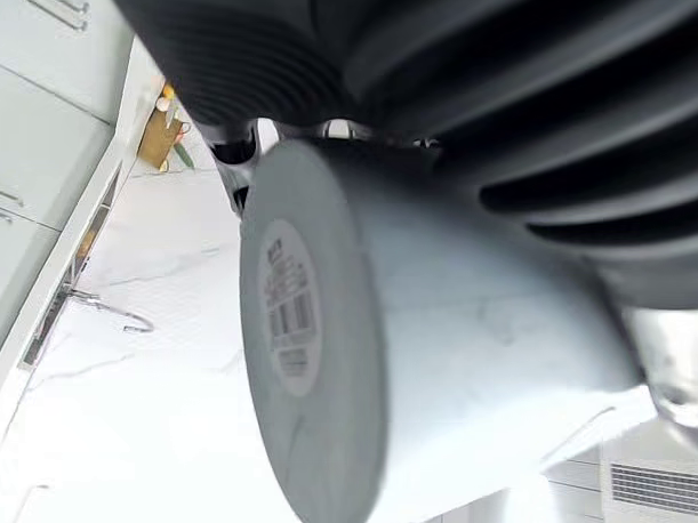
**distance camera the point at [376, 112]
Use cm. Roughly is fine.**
7 centimetres.

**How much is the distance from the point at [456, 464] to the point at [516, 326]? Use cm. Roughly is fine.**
3 centimetres.

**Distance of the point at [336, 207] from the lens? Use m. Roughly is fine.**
0.07 metres.

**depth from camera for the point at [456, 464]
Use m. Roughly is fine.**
0.06 metres.

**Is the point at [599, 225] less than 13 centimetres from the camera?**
Yes.

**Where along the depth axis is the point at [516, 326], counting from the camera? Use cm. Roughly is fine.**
7 centimetres.

